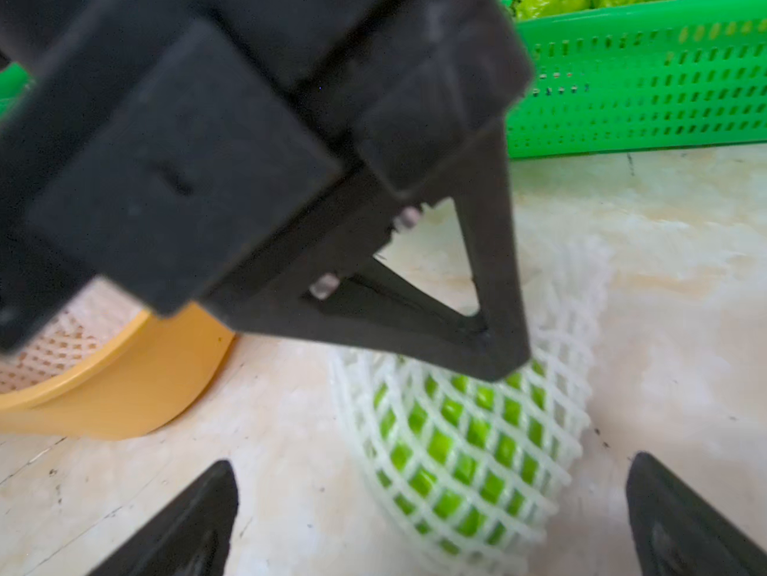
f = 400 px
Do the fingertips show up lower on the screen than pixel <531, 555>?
no
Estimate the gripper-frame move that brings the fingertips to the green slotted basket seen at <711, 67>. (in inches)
6.2 inches to the right, 3.1 inches up, 7.0 inches forward
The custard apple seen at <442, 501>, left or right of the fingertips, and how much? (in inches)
0.2 inches to the right
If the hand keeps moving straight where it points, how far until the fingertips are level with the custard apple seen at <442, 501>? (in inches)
about 0.5 inches
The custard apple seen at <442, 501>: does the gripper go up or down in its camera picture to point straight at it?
down
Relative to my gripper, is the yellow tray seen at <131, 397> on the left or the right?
left
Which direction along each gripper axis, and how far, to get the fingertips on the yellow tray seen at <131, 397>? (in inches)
5.0 inches to the left, 1.4 inches down, 2.5 inches forward
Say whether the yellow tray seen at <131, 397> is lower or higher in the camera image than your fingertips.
higher
